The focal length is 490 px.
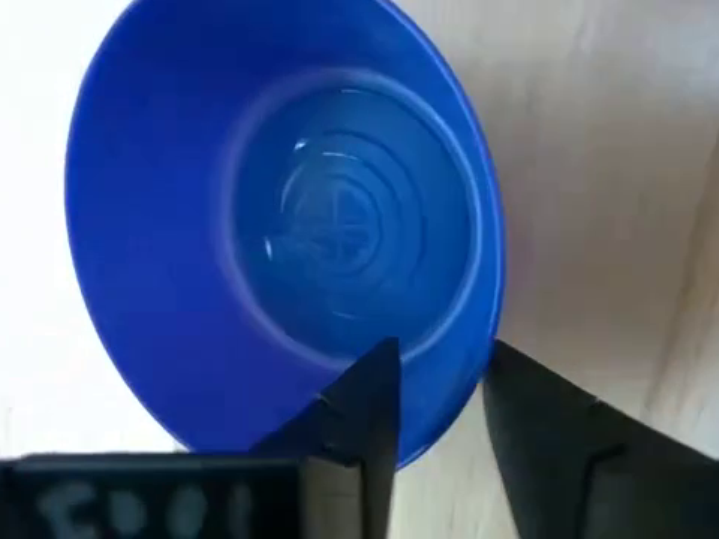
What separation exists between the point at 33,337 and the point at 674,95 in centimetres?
31.9

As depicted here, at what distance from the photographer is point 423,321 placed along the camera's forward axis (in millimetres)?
151

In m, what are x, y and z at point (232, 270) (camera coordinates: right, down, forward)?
(-0.043, 0.000, 0.172)

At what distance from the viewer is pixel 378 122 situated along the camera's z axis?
146 millimetres

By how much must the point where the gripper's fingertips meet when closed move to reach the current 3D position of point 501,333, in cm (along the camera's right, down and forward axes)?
(2.7, 0.0, 4.4)

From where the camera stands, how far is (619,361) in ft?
0.445

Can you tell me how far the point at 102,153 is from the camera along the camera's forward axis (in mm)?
144

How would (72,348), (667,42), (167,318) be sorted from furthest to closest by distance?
(72,348), (167,318), (667,42)

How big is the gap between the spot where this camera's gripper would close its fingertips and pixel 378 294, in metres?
0.053

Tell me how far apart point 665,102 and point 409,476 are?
14.7cm

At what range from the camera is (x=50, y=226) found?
0.261 m

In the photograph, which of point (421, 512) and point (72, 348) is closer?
point (421, 512)

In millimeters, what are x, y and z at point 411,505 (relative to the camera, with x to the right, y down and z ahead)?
(19, 88, 178)

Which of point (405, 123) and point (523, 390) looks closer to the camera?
point (523, 390)

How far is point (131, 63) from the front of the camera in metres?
0.133

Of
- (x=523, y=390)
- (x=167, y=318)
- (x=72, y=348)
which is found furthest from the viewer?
(x=72, y=348)

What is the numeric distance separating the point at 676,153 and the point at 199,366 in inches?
5.98

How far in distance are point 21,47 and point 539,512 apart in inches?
12.15

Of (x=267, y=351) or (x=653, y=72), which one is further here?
(x=267, y=351)

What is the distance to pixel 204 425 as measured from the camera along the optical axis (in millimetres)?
140

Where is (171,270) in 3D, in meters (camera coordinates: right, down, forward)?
(-0.060, 0.000, 0.161)

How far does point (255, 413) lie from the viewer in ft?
0.488

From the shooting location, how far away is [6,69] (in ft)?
0.866

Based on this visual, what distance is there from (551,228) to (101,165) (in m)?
0.133

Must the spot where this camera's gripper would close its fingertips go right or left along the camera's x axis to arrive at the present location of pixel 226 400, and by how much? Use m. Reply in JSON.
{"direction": "left", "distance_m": 0.058}

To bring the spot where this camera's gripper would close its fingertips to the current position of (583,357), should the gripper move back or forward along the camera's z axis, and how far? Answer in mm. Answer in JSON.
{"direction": "forward", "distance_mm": 32}

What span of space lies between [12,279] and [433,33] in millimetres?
265
